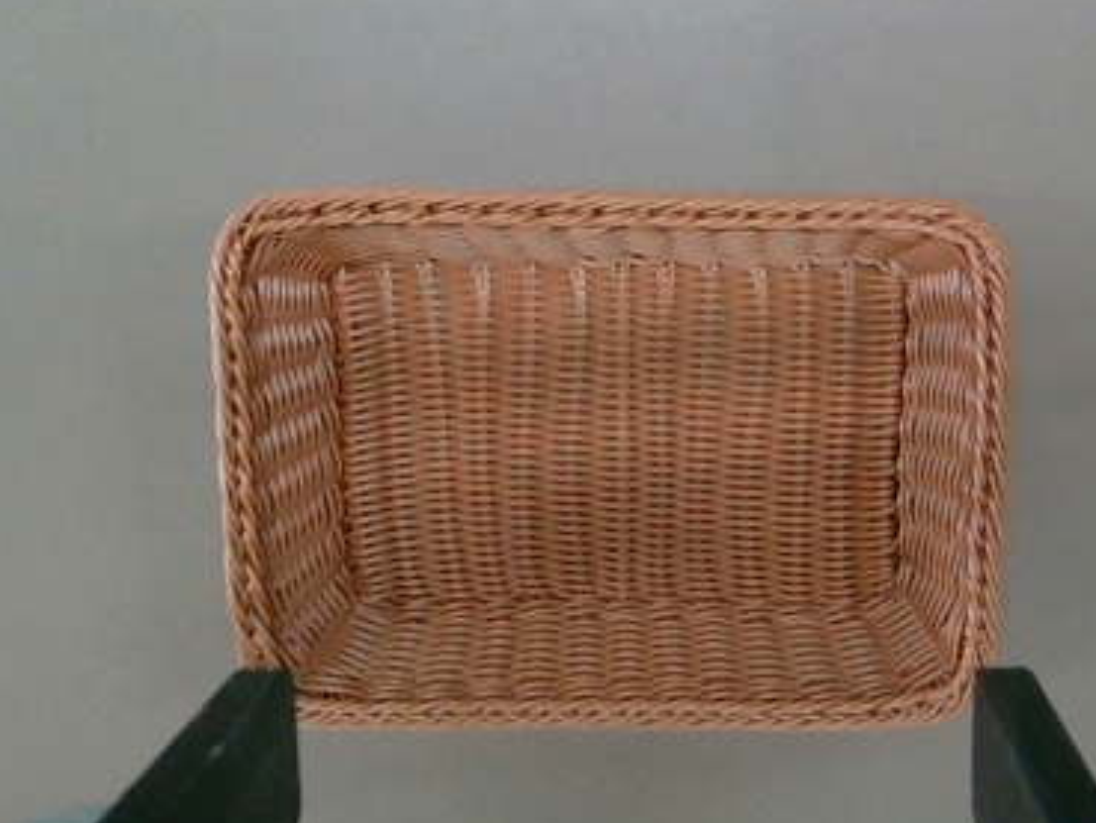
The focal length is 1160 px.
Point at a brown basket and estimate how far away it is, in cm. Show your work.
Location: (625, 462)
Endpoints: (222, 456), (1001, 462)
Size in the image = sqrt((1001 - 222)^2 + (462 - 456)^2) = 779 px
Real size: about 34.5 cm
Depth = focal length * real size / size in the image = 1160 * 34.5 / 779 = 51.4 cm
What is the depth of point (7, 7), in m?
0.527
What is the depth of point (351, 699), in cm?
52.8
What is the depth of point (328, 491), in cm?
55.7
